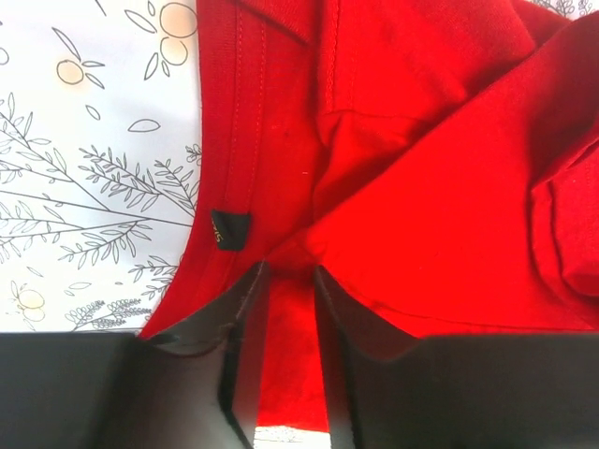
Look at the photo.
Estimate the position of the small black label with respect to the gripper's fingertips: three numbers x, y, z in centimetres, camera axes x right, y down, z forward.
(-2.3, -1.8, -0.1)
